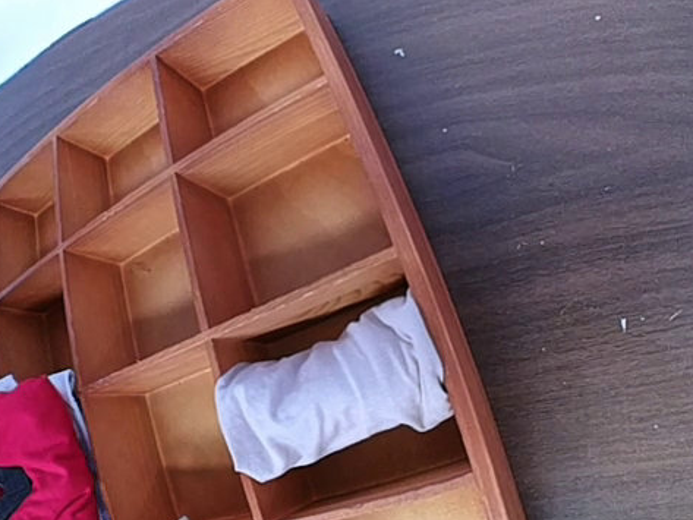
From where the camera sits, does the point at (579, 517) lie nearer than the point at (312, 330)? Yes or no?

yes

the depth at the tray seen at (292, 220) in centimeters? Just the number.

24.8

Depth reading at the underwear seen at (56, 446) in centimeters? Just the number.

19.9

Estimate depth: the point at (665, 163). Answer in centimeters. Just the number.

18.8

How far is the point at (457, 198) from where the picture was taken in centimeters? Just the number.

22.0

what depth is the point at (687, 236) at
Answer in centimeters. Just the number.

17.9

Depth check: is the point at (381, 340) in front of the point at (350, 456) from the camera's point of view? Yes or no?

yes

